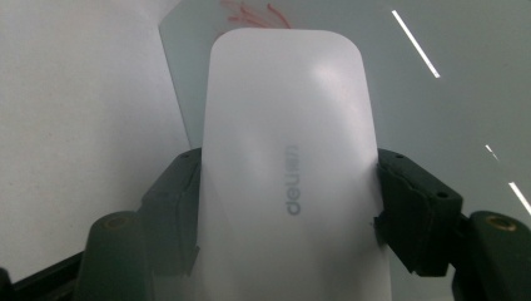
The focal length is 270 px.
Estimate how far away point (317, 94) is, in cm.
8.5
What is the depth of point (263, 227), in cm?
7.2
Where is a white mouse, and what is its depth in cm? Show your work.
Location: (289, 200)
Edge pixels: (202, 164), (375, 164)
Size in pixels = 375 - 202 = 173 px
Real size: about 5.2 cm
Depth = focal length * real size / size in pixels = 270 * 5.2 / 173 = 8.1 cm
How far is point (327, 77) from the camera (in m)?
0.09
